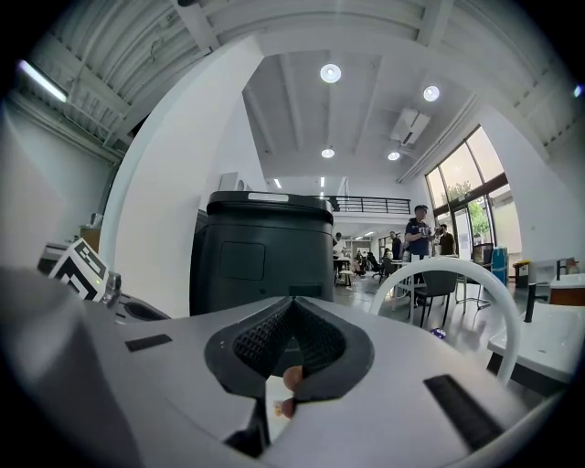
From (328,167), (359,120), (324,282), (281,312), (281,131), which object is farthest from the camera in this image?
(328,167)

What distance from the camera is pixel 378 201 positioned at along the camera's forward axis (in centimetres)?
572.1

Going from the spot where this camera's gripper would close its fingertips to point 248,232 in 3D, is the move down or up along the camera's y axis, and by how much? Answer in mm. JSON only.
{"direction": "up", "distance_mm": 47}

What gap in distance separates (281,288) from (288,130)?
6.237 m

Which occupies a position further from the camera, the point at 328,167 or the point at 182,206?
the point at 328,167

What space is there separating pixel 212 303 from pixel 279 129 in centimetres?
633.9

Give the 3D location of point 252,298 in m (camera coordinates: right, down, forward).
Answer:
(-0.135, 0.224, 0.421)

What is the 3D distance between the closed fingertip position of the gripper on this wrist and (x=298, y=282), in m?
0.366

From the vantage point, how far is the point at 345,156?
5754 mm

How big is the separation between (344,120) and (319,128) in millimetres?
1010

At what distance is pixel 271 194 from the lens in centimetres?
43.0

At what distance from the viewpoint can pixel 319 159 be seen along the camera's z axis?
19.655 feet

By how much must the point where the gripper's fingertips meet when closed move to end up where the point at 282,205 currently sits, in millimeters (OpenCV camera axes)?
(-27, -137, 335)

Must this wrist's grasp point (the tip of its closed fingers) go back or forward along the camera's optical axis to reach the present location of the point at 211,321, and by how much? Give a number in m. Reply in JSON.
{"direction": "back", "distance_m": 0.044}

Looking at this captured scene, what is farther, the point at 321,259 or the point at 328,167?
the point at 328,167

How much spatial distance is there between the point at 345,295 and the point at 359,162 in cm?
577.3

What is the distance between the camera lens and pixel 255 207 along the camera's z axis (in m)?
0.447

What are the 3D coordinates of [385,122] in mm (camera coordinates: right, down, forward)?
(3285, -3876, 3644)

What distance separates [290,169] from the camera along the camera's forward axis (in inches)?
246.63

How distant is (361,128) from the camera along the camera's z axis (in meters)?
4.220

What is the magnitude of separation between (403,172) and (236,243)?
777.3 centimetres

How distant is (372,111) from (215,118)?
5522mm

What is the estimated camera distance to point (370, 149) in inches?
195.05

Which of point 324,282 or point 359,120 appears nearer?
point 324,282

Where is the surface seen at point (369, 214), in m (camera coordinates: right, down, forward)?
(3.424, -0.750, 5.728)

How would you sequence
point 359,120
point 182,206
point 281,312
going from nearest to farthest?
point 281,312 < point 182,206 < point 359,120

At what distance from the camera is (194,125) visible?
1.108 feet
